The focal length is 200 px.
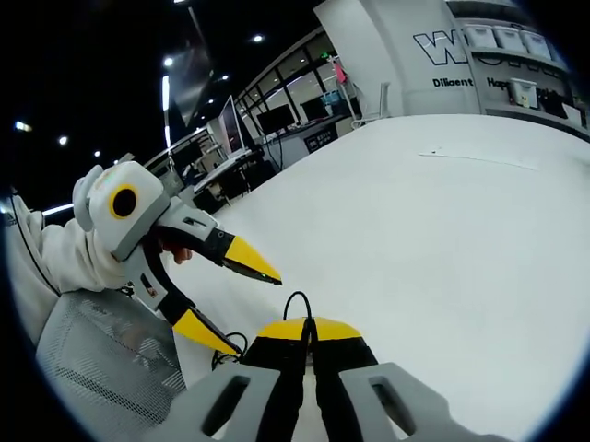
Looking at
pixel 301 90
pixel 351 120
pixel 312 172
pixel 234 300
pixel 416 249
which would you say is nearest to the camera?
pixel 416 249

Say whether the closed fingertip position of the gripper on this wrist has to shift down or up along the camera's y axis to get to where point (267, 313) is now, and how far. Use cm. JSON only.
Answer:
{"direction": "down", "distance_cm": 3.3}

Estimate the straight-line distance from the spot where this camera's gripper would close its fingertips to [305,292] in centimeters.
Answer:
7.6

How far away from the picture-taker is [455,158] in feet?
0.952

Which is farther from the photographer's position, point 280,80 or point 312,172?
point 280,80

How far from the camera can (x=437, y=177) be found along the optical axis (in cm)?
26.9

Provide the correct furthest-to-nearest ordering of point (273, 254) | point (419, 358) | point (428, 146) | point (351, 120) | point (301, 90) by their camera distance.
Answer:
point (301, 90)
point (351, 120)
point (428, 146)
point (273, 254)
point (419, 358)

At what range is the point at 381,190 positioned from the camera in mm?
309

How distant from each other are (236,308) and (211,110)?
17.604 feet

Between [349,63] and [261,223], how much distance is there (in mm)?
2529

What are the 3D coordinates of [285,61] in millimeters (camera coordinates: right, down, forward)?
(-394, -3498, 3013)

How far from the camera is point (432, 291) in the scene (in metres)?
0.138

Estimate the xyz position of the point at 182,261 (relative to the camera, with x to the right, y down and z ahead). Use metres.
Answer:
(-0.145, 0.041, 0.198)

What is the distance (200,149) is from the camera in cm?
320.5

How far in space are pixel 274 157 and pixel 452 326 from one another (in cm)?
249.3

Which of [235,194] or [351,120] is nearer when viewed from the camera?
[351,120]

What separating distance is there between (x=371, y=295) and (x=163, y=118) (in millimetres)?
5029

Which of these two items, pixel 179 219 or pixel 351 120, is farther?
pixel 351 120

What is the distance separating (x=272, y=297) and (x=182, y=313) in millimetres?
113

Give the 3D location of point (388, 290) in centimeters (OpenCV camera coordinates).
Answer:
(7.8, 5.9, 16.1)

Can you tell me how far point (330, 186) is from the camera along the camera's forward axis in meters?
0.400

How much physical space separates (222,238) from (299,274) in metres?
0.109

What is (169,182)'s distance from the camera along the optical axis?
3845mm

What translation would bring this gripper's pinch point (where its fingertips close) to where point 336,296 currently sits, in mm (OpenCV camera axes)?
(28, 7, 55)

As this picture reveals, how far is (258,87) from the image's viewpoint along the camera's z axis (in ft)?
12.858

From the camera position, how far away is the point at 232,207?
1.876 ft

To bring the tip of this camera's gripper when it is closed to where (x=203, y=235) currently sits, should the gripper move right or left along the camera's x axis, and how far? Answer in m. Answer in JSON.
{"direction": "left", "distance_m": 0.088}
